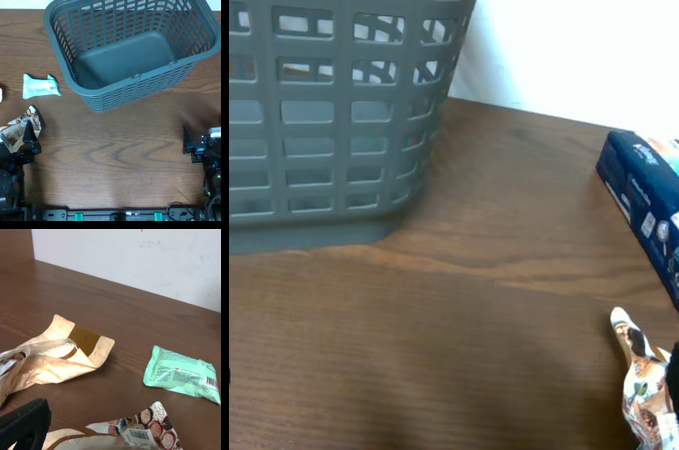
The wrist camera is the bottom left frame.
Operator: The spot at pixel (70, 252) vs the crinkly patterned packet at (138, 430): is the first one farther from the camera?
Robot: yes
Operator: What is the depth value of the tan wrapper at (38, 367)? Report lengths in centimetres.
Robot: The estimated depth of the tan wrapper at (38, 367) from the camera is 29 cm.
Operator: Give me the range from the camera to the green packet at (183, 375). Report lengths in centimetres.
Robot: From the viewpoint of this photo, the green packet at (183, 375) is 29 cm away.
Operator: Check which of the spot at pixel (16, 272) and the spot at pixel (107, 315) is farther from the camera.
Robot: Comparing how far the spot at pixel (16, 272) and the spot at pixel (107, 315) are from the camera, the farther is the spot at pixel (16, 272).
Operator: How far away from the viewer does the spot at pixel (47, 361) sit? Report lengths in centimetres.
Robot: The range from the camera to the spot at pixel (47, 361) is 29 cm.
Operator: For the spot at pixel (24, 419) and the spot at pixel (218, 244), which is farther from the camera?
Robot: Between the spot at pixel (24, 419) and the spot at pixel (218, 244), the greater distance from the camera belongs to the spot at pixel (218, 244).
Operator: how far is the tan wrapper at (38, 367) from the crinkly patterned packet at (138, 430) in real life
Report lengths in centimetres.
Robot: The actual distance between the crinkly patterned packet at (138, 430) and the tan wrapper at (38, 367) is close to 16 cm.
